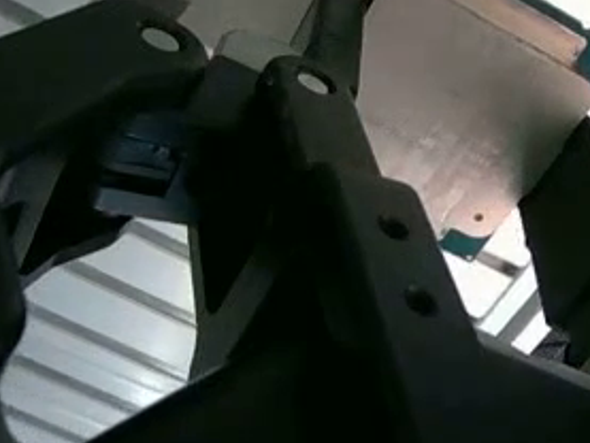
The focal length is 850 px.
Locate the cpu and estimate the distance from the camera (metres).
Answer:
(465,105), 0.141 metres

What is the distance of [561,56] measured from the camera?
0.135 meters

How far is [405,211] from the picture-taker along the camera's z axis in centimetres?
8.8

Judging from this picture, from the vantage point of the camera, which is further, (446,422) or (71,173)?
(71,173)

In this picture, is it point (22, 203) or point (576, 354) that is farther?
point (576, 354)

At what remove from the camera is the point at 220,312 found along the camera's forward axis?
0.334 ft

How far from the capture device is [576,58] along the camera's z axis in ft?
0.442

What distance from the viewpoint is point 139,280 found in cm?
47.0

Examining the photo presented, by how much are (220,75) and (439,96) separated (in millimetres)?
44

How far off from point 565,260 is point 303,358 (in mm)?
68

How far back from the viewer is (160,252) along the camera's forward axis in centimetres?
45.8

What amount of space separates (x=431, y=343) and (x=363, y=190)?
0.068ft

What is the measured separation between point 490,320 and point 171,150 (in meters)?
0.377

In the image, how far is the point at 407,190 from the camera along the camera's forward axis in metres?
0.092

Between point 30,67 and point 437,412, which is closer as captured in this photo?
point 437,412

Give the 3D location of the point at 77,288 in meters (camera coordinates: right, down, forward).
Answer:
(-0.115, 0.035, 0.477)

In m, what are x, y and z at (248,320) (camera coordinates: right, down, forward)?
(-0.005, 0.011, 0.095)

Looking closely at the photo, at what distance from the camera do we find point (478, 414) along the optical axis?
0.226ft
